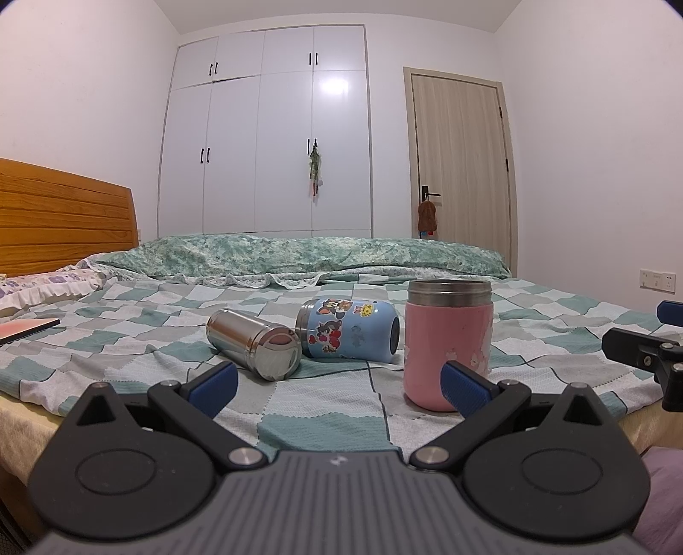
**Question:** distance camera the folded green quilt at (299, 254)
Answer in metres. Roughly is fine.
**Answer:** 1.2 m

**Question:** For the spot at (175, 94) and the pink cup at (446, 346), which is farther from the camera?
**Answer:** the spot at (175, 94)

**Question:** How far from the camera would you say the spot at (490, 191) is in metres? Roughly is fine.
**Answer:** 2.3 m

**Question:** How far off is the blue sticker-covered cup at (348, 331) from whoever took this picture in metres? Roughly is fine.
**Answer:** 0.4 m

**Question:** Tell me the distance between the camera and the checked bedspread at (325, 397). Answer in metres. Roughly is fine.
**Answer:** 0.3 m

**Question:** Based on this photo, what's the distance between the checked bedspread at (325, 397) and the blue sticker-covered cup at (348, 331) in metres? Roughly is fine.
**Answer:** 0.1 m

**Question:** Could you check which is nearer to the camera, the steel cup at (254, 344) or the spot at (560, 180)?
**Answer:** the steel cup at (254, 344)

